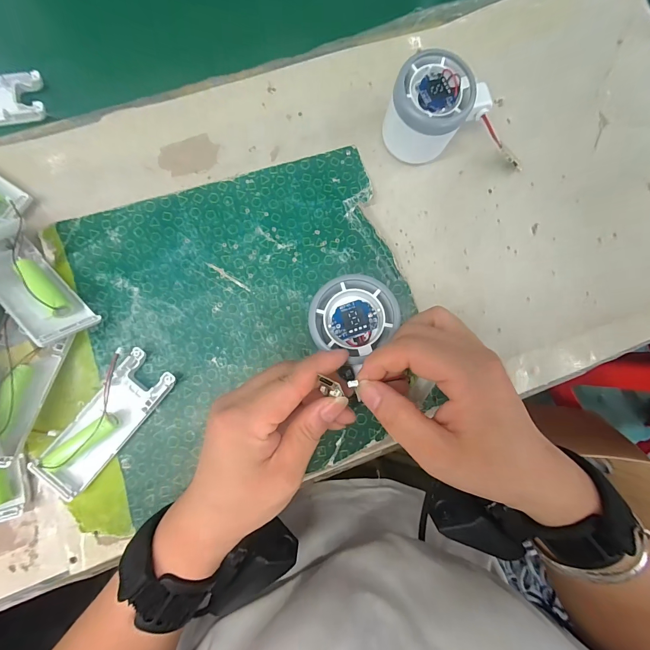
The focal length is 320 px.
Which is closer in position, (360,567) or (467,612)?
(467,612)

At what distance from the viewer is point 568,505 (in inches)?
6.24

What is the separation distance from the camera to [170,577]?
168mm

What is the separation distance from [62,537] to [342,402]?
22.5 centimetres

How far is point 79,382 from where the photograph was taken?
0.240 meters

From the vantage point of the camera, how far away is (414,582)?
0.192 metres

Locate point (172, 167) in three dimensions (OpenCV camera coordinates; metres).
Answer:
(-0.126, -0.131, 0.264)

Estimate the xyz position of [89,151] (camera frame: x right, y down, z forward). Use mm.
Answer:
(-193, -143, 262)

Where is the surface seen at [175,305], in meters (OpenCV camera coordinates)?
(-0.118, -0.015, 0.251)

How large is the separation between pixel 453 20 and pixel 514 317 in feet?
0.916

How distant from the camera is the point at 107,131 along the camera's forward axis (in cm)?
26.5

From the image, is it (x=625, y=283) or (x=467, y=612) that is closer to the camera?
(x=467, y=612)

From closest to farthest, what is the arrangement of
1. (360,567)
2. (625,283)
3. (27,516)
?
(360,567)
(27,516)
(625,283)

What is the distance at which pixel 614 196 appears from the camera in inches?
11.34

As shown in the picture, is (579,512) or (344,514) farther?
(344,514)

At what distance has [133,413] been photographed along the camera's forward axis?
0.238m

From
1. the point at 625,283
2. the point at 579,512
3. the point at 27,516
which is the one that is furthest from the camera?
the point at 625,283

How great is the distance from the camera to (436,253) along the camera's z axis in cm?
26.8

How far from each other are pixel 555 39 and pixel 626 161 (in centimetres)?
13.6

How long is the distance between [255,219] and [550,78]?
1.014 ft

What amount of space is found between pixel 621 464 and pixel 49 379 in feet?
3.644

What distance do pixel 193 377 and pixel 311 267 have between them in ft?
0.414

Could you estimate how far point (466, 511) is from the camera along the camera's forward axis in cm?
19.6
